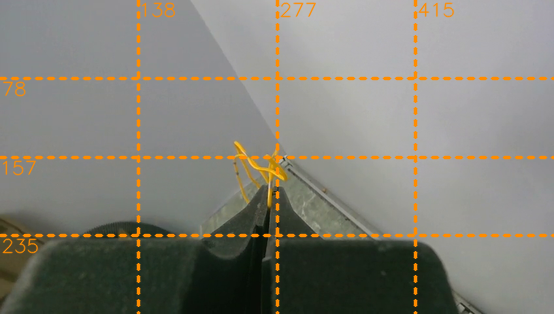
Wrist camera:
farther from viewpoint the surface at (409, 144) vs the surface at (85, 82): The surface at (85, 82).
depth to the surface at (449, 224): 0.382 metres.
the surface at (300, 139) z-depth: 0.695 metres.
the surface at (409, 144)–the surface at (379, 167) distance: 0.109 metres.
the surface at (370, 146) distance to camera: 0.420 metres.
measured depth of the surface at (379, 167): 0.442 metres.
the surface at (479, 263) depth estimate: 0.390 metres.
